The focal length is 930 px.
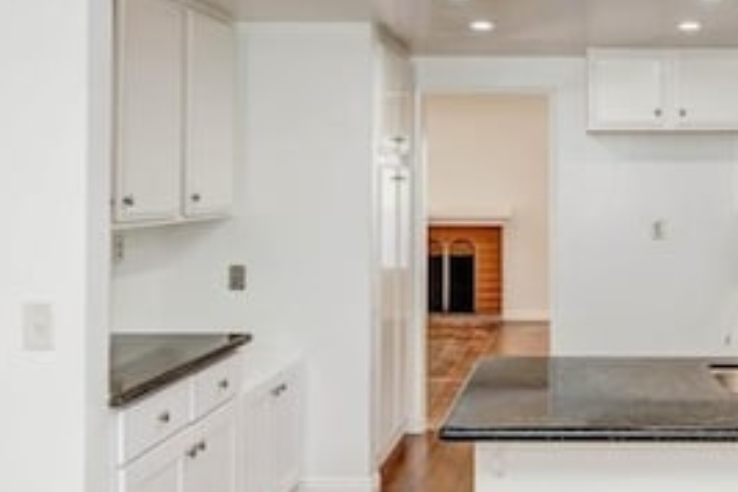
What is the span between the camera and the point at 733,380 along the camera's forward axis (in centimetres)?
277

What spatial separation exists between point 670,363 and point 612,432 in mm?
793

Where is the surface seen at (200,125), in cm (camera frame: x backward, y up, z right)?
(-405, 50, -66)

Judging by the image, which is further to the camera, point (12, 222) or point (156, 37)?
point (156, 37)

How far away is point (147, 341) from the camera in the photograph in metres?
3.90

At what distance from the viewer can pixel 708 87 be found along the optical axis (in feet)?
15.8

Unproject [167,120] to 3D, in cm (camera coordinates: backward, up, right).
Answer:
(-373, 48, -73)

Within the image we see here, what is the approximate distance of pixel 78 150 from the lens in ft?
8.51

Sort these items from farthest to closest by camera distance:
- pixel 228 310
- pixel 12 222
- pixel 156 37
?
pixel 228 310, pixel 156 37, pixel 12 222

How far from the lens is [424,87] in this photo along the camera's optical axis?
5357mm

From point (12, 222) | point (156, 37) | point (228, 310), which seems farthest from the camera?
point (228, 310)

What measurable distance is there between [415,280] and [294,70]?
1.54m

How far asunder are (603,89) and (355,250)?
1626 millimetres

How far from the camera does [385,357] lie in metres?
4.84

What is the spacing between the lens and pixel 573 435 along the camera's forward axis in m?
2.15

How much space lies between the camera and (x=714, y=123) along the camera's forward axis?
15.8 ft

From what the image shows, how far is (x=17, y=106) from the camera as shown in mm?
2618

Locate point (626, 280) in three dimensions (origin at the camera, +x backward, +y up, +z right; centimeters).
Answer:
(-529, -21, 150)

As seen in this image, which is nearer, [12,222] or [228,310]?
[12,222]

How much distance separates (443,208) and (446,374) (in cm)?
326

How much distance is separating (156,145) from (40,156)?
3.47ft

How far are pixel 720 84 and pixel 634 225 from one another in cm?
96
